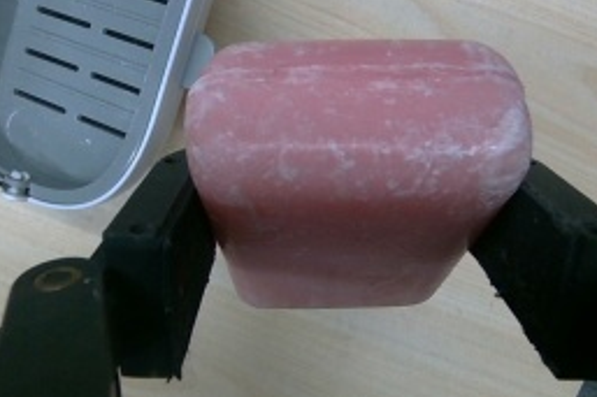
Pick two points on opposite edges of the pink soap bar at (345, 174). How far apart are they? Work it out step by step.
Real span ≈ 5.1 cm
Edges: (191, 174), (523, 174)
Apparent span = 523 − 191 = 332 px
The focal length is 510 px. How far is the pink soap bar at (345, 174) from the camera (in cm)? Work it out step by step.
Distance = focal length × real span / apparent span = 510 × 5.1 / 332 = 7.8 cm
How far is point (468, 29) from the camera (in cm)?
21.5
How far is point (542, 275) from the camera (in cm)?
7.6
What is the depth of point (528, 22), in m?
0.214
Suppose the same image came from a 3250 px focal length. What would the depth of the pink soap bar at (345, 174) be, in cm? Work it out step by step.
Distance = focal length × real span / apparent span = 3250 × 5.1 / 332 = 49.9 cm
